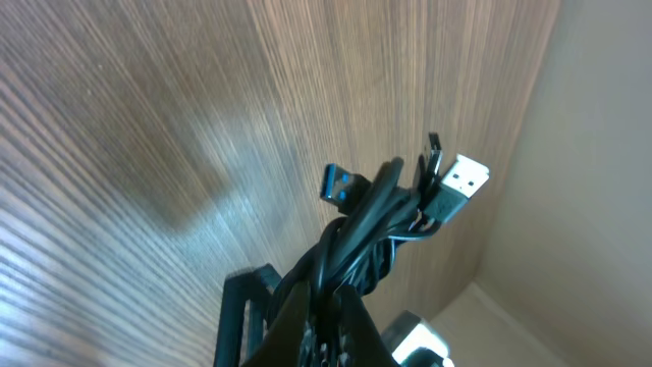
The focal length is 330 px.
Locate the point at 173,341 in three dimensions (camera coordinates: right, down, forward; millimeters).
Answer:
(-151, 154, 323)

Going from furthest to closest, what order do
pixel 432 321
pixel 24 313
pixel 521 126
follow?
pixel 432 321
pixel 521 126
pixel 24 313

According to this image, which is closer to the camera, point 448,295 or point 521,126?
point 521,126

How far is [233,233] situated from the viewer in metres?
0.293

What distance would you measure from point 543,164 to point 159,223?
0.575m

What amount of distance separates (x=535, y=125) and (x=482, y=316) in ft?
1.880

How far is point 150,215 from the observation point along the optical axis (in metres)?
0.235

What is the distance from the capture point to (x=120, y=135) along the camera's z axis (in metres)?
0.195

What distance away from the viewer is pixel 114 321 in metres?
0.268

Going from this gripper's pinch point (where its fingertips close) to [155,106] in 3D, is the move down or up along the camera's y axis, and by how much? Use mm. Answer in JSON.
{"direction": "up", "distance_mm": 81}

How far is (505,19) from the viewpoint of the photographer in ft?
1.162

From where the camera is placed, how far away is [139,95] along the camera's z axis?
0.190m

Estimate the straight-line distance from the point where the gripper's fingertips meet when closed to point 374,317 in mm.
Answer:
564

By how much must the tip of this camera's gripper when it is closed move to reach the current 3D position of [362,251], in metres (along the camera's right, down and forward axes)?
(0.012, -0.012, 0.010)

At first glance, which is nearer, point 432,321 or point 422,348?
point 422,348

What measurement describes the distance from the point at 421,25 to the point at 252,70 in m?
0.161

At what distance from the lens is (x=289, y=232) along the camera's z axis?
0.336 meters

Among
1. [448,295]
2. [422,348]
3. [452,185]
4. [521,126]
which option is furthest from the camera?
[448,295]

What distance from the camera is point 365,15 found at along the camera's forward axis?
24.9 cm

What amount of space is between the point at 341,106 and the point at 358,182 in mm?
175

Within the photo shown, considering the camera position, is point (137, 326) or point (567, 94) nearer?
point (137, 326)

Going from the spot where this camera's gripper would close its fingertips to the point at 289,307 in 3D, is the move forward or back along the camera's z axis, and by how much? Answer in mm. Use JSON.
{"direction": "back", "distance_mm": 19}

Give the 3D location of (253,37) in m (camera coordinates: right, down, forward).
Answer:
(-0.047, -0.094, 0.210)

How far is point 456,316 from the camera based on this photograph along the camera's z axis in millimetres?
885

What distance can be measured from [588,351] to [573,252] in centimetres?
28.2

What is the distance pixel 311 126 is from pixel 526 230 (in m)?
0.578

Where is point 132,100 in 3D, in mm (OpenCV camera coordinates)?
(-112, -48, 189)
